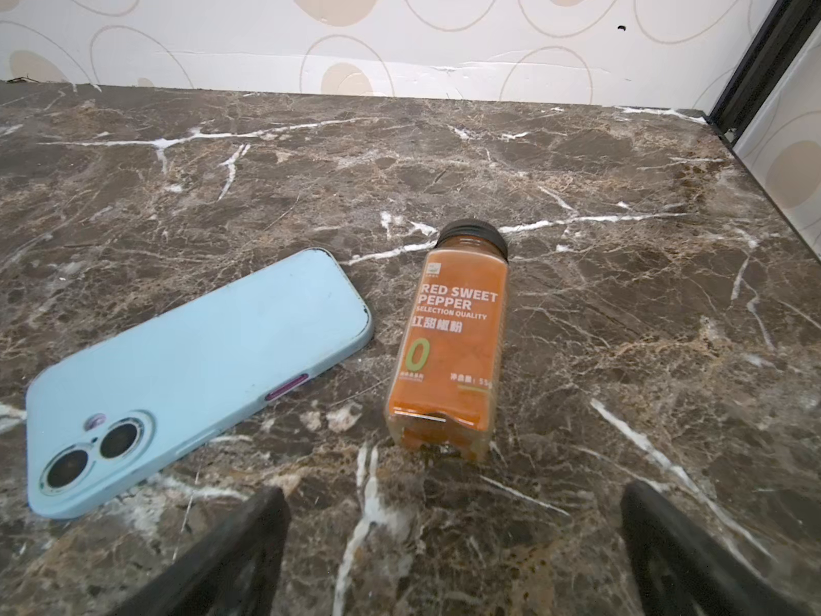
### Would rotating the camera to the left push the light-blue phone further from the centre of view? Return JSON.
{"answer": "no"}

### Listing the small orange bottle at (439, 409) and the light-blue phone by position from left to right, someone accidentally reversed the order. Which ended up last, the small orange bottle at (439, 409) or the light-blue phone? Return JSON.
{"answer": "the light-blue phone"}

